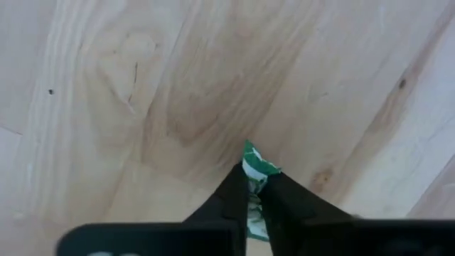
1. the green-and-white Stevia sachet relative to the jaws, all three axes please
2 millimetres to the right, then 8 millimetres up, then 13 millimetres back
